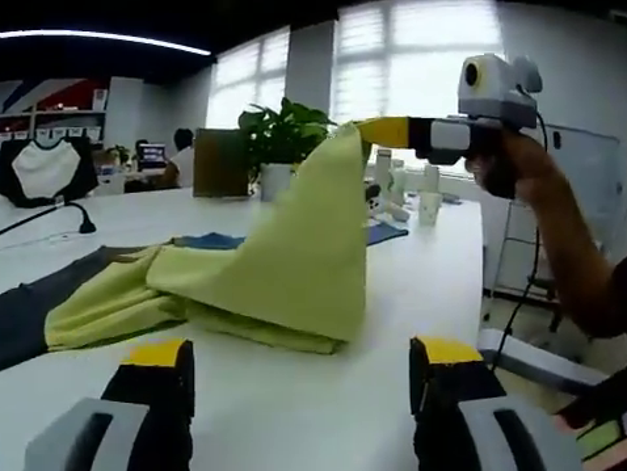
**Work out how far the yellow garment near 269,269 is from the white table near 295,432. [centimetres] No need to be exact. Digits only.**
11

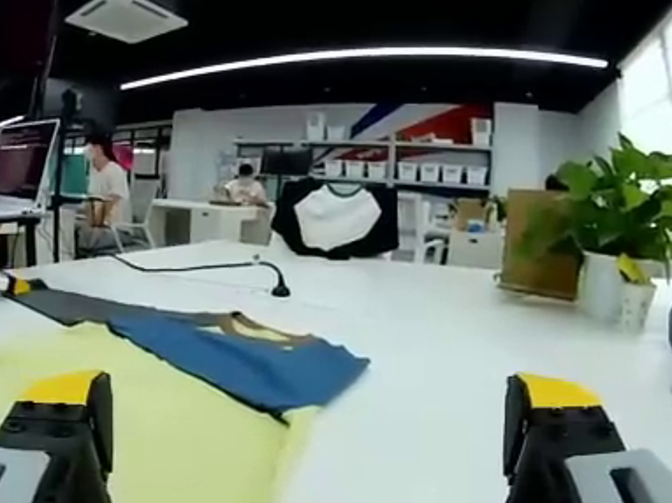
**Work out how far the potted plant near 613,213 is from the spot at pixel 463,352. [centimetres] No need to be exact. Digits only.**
40

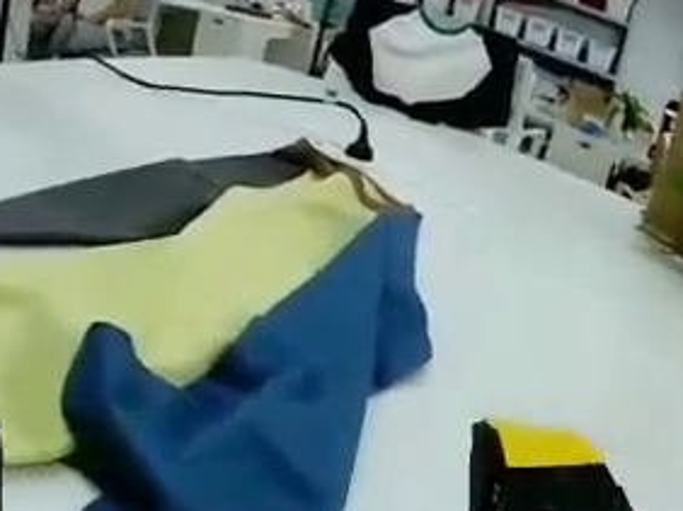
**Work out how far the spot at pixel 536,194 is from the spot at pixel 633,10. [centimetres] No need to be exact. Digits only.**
467

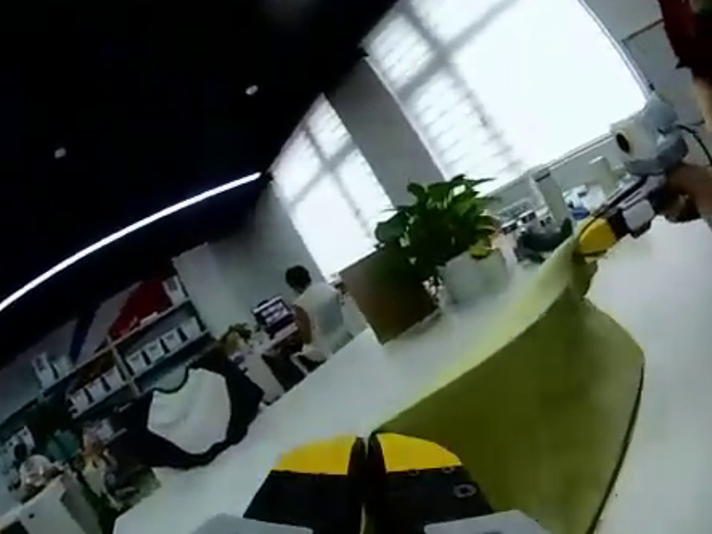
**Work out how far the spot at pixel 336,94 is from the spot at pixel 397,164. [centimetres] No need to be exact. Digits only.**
97

